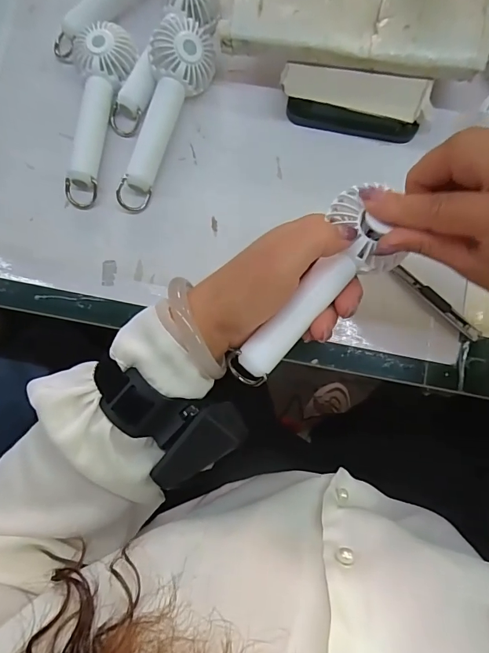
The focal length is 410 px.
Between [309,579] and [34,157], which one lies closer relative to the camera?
[309,579]

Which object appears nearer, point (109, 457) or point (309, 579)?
point (309, 579)

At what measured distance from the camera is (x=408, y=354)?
0.356 metres

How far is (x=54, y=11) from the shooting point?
0.407m

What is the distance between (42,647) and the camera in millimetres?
170

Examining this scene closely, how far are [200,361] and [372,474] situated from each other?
0.551m

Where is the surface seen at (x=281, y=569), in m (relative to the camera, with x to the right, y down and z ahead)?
(0.019, 0.122, 0.209)

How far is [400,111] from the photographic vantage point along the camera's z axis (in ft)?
1.123

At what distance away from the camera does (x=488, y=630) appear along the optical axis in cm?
18.7

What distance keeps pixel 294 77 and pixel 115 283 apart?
0.234 metres

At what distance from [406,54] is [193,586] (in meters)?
0.390

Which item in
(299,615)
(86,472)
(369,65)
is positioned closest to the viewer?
(299,615)

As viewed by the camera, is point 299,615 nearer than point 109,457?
Yes

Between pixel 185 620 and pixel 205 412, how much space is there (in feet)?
0.361

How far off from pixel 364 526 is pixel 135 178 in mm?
321

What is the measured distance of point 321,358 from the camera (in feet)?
1.159

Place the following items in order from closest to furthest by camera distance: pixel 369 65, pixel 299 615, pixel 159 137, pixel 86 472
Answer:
pixel 299 615
pixel 86 472
pixel 369 65
pixel 159 137

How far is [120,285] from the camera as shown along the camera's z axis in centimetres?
37.0

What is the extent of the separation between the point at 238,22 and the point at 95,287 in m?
0.250

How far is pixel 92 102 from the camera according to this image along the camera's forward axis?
14.60 inches

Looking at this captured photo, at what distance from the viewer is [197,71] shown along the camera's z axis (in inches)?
14.12

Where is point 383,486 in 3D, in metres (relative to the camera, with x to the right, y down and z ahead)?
(0.229, 0.265, 0.685)

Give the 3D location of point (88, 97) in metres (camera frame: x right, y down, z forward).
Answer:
(-0.139, -0.204, 0.369)
